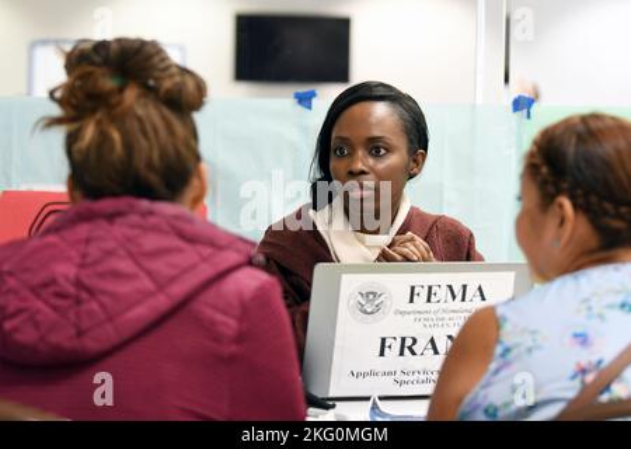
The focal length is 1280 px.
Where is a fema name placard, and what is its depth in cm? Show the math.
Position in the image: (404, 327)
Opposite edges: (331, 372), (509, 271)
Span in the image = sqrt((509 - 331)**2 + (372 - 271)**2) = 205 px
True span ~ 31.3 cm
Distance = focal length * true span / span in the image = 1280 * 31.3 / 205 = 195.4 cm
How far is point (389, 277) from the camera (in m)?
1.921
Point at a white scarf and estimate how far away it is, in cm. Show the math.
Position in the image: (351, 239)
Opposite edges: (319, 230), (396, 235)
Span in the image = sqrt((396 - 319)**2 + (235 - 230)**2) = 77 px
True span ~ 14.5 cm
Distance = focal length * true span / span in the image = 1280 * 14.5 / 77 = 241.0 cm
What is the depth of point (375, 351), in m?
1.944
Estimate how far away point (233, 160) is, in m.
2.990
